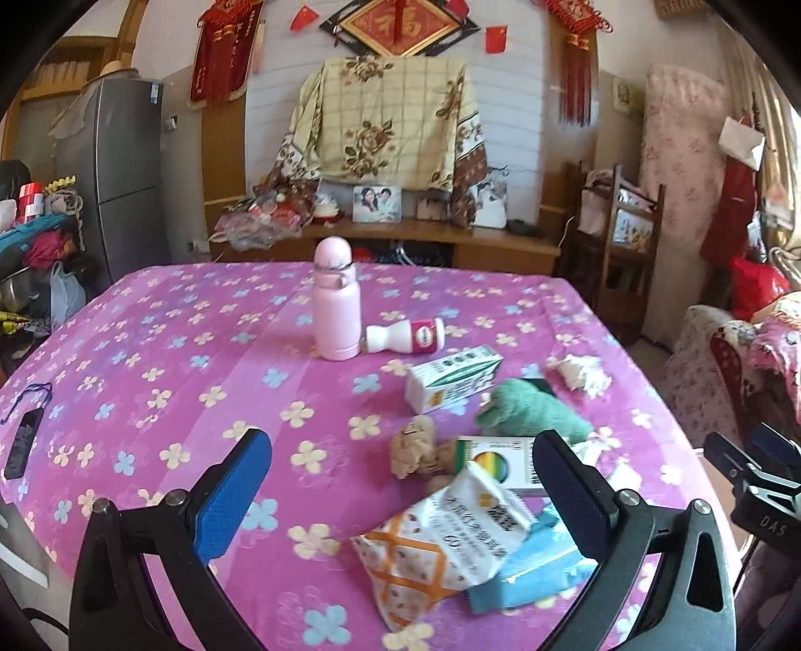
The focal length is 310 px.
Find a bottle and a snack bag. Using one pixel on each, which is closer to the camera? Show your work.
Bottle: at (335, 292), depth ≈ 37.5 cm
Snack bag: at (449, 543), depth ≈ 18.3 cm
Compare the depths: 18.3 < 37.5
Closer to the camera: snack bag
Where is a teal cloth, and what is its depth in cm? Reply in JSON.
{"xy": [518, 410], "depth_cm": 23.9}
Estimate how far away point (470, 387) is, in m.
0.361
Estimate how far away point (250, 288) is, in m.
0.651
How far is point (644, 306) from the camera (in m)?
1.218
